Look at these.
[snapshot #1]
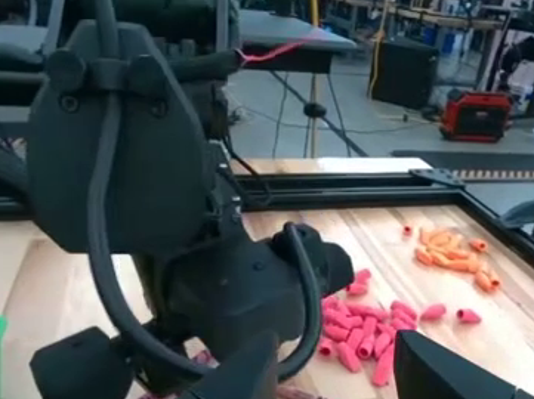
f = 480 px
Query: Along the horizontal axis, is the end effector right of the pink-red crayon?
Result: yes
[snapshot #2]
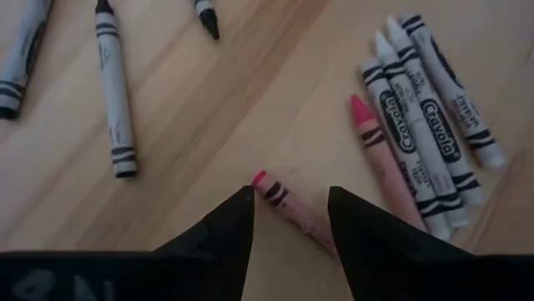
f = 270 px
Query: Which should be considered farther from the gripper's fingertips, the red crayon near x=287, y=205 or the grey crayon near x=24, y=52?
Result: the grey crayon
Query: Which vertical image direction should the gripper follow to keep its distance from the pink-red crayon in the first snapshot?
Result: up
